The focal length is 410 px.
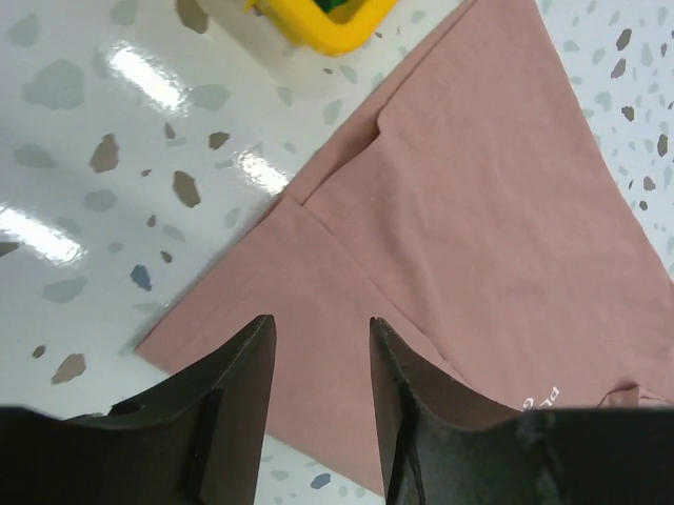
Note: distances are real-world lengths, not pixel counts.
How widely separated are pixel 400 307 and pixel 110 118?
216mm

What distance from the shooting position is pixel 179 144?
224 millimetres

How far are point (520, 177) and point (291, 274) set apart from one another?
0.20 metres

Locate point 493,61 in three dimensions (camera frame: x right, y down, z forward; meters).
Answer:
(0.108, -0.140, 0.293)

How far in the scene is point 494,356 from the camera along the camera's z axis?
351 millimetres

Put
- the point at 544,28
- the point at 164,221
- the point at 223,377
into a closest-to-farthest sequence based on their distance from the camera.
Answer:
the point at 223,377 → the point at 164,221 → the point at 544,28

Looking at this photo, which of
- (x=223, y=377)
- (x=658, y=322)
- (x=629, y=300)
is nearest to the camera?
(x=223, y=377)

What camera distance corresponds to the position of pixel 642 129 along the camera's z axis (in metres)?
0.37

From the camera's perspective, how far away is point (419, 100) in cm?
27.6

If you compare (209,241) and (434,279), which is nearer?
(209,241)

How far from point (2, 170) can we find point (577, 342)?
0.45 meters

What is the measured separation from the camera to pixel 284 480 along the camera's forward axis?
0.963 ft

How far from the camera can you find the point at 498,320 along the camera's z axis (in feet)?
1.13

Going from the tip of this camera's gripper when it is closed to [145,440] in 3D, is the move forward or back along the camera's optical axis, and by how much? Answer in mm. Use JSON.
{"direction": "back", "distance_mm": 101}

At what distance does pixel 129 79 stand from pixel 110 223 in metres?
0.08

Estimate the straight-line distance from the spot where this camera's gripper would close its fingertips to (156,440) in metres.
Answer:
0.10

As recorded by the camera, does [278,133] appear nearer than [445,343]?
Yes

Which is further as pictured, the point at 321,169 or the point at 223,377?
the point at 321,169

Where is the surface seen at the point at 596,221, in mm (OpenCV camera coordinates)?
(230, -31, 369)

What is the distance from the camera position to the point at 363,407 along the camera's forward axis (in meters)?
0.31

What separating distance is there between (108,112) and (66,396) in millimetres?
157

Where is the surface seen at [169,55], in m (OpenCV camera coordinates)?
(-0.092, -0.106, 0.214)

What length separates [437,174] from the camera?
29.3 centimetres

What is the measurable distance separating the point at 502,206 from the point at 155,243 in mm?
251

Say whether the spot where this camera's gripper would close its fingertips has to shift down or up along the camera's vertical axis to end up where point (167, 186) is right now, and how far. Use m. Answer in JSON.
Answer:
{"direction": "up", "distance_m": 0.063}

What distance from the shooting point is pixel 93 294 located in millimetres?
222

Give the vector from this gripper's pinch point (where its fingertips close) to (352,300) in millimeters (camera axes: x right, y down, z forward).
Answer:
(14, 6, 137)
